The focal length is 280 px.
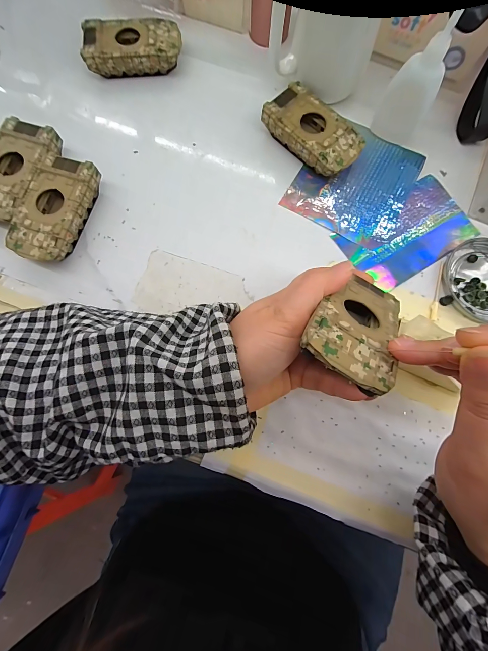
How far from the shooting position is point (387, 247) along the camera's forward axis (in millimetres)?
265

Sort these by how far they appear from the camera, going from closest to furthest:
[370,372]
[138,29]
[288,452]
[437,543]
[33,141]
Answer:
[370,372] → [437,543] → [288,452] → [33,141] → [138,29]

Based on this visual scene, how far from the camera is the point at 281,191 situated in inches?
10.93

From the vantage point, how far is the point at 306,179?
0.926 ft

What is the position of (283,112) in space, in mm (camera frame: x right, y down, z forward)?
(37, -201, 269)

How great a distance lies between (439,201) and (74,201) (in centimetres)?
33.9

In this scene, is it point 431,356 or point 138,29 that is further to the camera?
point 138,29

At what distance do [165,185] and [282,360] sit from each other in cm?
21.9

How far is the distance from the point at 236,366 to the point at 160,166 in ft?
0.78

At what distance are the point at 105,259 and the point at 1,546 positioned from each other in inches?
17.54

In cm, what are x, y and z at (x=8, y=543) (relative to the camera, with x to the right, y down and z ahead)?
(-34.2, 31.7, 41.3)

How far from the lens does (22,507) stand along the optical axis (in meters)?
0.42

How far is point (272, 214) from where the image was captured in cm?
27.2

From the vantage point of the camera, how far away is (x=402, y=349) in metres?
0.14

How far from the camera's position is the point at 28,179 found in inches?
9.89

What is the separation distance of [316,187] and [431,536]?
0.946 ft

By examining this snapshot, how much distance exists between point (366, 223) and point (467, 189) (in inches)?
4.37

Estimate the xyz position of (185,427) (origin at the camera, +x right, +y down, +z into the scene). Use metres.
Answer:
(-0.032, 0.055, 0.153)

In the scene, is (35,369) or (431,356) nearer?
(431,356)

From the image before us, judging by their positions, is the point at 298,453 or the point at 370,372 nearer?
the point at 370,372

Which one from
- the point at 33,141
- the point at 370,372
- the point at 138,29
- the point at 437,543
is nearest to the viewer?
the point at 370,372

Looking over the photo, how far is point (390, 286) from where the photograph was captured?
25.9 centimetres

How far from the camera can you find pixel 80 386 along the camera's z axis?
0.528 ft
